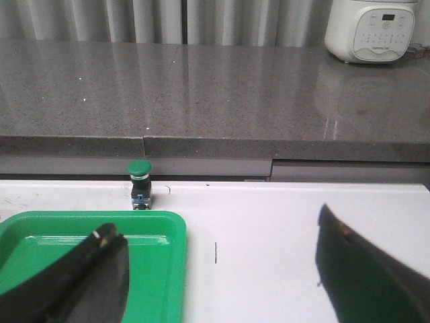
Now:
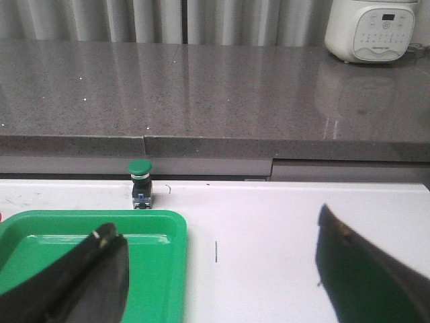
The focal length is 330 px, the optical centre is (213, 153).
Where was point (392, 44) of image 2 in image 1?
[391, 44]
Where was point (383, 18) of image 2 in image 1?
[384, 18]
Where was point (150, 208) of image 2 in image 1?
[150, 208]
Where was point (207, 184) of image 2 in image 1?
[207, 184]
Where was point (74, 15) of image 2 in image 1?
[73, 16]
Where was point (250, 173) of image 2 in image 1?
[250, 174]
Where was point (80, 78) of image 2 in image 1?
[80, 78]
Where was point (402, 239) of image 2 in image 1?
[402, 240]
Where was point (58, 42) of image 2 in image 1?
[57, 42]
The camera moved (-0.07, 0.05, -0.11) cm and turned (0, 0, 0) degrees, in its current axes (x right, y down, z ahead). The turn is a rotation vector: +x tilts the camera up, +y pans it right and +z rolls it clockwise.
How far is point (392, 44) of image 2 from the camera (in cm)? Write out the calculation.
Match in image 1: (391, 44)
Lens distortion: small
With the camera's turn undone = (391, 44) rotated by (0, 0, 0) degrees = (391, 44)
Parallax in x = 391 − 392 = -1 px, too small to triangulate
Depth ≈ 90.3 cm
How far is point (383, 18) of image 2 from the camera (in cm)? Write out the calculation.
Match in image 1: (384, 18)
Lens distortion: small
With the camera's turn undone = (384, 18) rotated by (0, 0, 0) degrees = (384, 18)
Parallax in x = 384 − 383 = 1 px, too small to triangulate
Depth ≈ 87.1 cm
